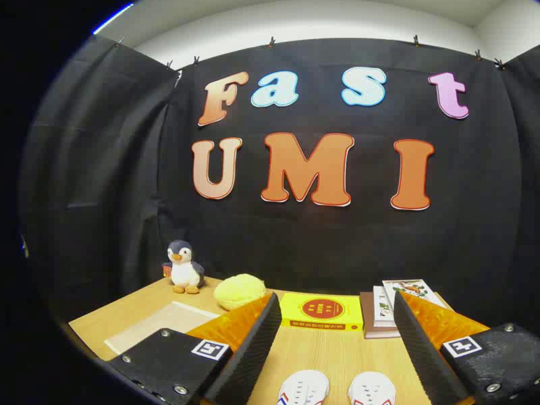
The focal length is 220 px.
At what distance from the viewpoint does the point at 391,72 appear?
2.350 ft

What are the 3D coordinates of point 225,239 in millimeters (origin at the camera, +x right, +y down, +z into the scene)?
(-222, 199, 1038)

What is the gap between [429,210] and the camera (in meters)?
0.684

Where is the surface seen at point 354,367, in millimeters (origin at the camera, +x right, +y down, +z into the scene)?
(146, 424, 333)

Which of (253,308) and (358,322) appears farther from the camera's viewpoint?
(358,322)

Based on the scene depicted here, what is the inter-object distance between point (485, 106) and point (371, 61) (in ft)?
1.922

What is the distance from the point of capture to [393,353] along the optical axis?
0.347m

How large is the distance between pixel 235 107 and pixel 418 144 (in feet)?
2.827

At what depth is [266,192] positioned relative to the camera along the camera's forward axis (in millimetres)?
931

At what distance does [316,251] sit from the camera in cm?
85.4

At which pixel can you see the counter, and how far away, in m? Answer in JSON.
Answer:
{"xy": [329, 351], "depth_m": 0.416}

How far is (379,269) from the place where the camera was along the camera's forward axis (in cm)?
75.7

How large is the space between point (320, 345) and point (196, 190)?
95.1 cm

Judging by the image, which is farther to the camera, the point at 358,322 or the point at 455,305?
the point at 455,305

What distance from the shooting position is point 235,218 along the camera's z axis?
3.302 ft

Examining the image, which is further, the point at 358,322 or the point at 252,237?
the point at 252,237

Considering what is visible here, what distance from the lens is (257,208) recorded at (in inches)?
37.58

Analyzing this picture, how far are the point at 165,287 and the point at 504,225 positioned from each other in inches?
56.83
